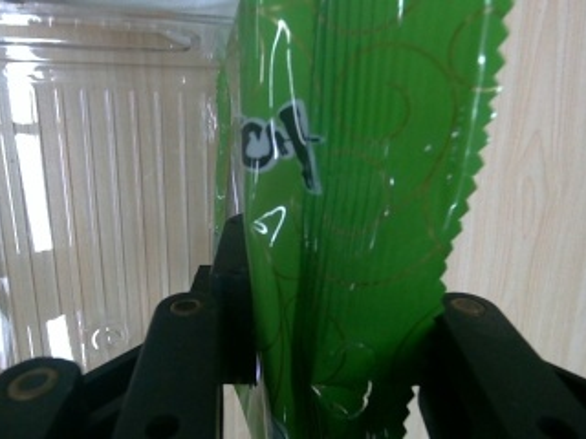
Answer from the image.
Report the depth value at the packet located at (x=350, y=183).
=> Approximately 5.7 centimeters.
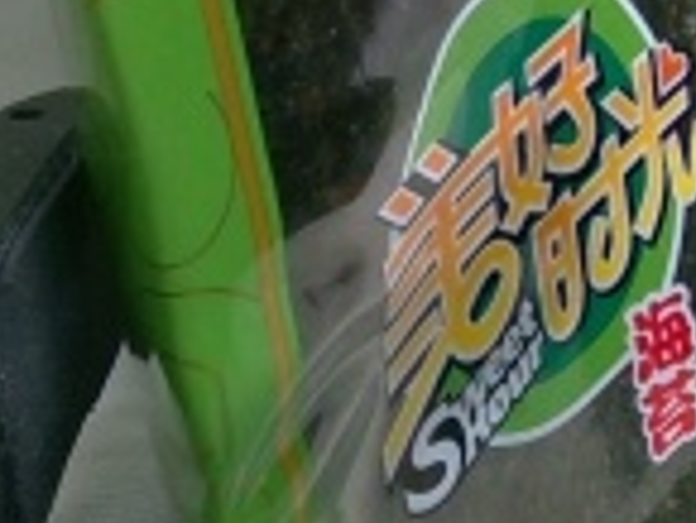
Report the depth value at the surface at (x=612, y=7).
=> Approximately 11.0 centimeters.
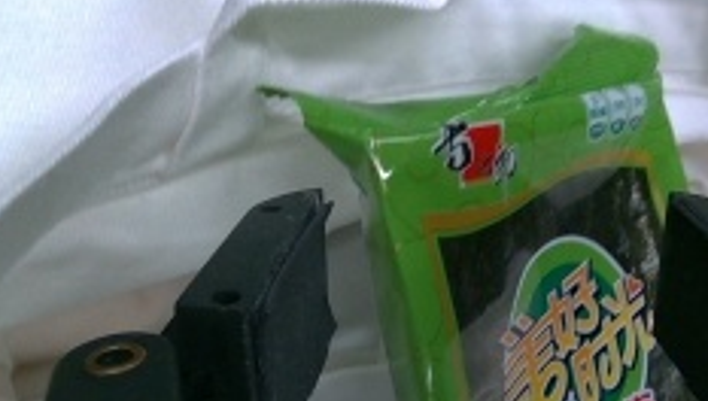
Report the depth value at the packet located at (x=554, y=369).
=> Approximately 14.2 centimeters.
